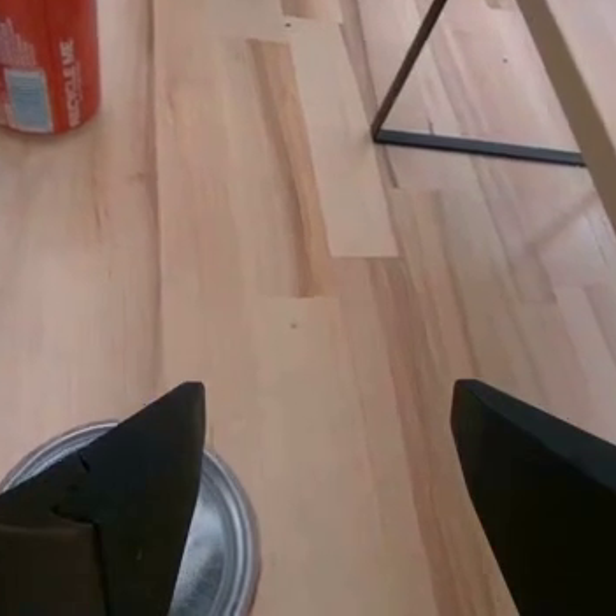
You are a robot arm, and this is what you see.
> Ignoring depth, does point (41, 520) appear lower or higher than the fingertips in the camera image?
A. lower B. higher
A
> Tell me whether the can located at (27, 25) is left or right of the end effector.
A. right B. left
B
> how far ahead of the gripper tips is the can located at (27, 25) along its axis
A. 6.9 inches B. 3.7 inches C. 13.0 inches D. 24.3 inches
A
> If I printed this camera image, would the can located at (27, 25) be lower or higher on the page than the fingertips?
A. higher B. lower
A
